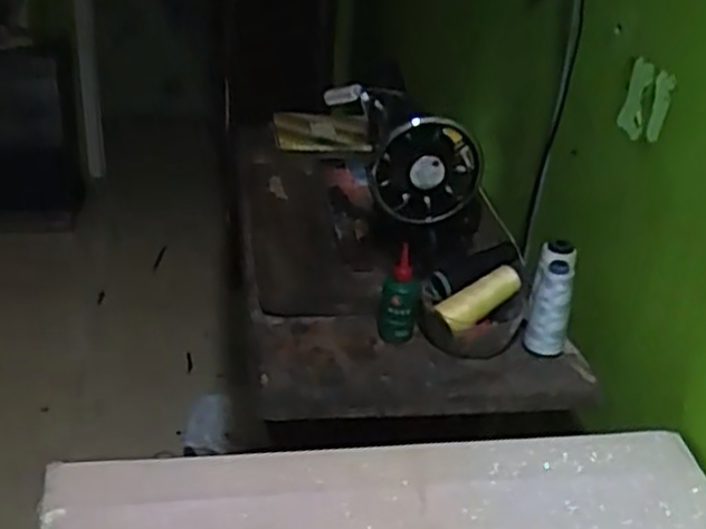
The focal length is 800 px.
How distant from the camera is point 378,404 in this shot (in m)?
0.850

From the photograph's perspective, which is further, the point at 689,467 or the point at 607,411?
the point at 607,411

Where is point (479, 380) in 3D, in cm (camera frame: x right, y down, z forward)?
(13.8, 12.6, 87.8)

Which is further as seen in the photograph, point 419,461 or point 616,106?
point 616,106

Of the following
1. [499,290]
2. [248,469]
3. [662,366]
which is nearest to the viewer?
[248,469]

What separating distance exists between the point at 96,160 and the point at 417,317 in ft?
6.431

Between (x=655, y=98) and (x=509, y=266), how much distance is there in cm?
23.7

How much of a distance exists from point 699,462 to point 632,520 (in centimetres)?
11.8

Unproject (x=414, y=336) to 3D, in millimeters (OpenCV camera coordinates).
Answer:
(72, 83, 931)

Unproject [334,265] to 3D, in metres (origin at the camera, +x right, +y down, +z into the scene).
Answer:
(-0.026, 0.001, 1.110)

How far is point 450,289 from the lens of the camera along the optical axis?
93.3 cm

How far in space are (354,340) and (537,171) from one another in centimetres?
33.1

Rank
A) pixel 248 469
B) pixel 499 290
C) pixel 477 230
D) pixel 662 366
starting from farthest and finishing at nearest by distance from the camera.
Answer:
pixel 477 230
pixel 499 290
pixel 662 366
pixel 248 469

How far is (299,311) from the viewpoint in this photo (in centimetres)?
96.7

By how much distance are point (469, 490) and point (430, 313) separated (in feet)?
0.781

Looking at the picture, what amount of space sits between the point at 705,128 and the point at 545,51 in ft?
1.405

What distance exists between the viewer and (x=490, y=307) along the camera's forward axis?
36.60 inches

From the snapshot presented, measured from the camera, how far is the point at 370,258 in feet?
3.513

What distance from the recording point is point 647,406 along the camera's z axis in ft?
2.738

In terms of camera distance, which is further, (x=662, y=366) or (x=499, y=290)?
(x=499, y=290)

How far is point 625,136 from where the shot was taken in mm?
915

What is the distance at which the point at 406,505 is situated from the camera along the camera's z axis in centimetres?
70.9

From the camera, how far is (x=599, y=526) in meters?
0.698
